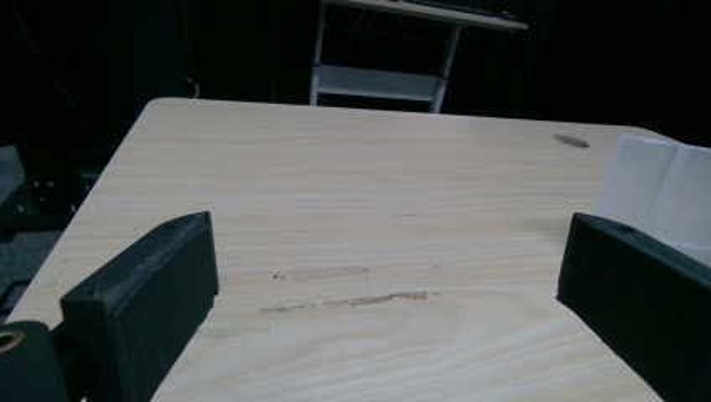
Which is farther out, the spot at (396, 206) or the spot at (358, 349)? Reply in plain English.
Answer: Between the spot at (396, 206) and the spot at (358, 349), the object deeper in the scene is the spot at (396, 206).
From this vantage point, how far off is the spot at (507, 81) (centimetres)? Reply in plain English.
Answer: From where the picture was taken, the spot at (507, 81) is about 163.0 cm away.
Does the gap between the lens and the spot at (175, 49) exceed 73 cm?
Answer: yes
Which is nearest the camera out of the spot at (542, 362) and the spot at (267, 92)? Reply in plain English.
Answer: Of the two, the spot at (542, 362) and the spot at (267, 92), the one nearest the camera is the spot at (542, 362).
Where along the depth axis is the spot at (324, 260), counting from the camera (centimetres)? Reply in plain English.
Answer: The distance between the lens and the spot at (324, 260) is 23.0 cm.
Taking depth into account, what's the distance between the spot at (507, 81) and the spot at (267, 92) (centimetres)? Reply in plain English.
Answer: Taking depth into account, the spot at (507, 81) and the spot at (267, 92) are 107.4 cm apart.
